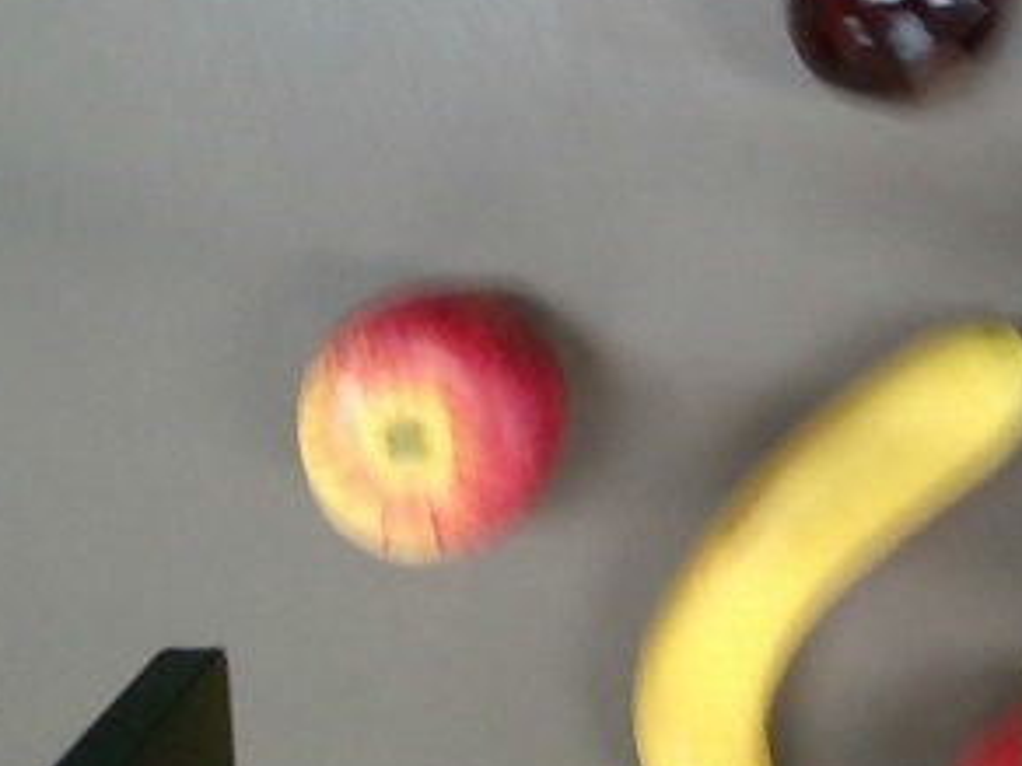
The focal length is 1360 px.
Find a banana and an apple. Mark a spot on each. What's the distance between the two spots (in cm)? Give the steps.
Banana: at (932, 417), depth ≈ 37.3 cm
Apple: at (435, 400), depth ≈ 35.5 cm
Difference in the image plane ≈ 13.3 cm
Depth difference = 37.3 - 35.5 = 1.8 cm
Total distance = √(difference in the image plane² + depth difference²) = √(13.3² + 1.8²) = 13.4 cm
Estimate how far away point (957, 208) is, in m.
0.40
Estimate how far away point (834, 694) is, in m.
0.42
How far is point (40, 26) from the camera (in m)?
0.42
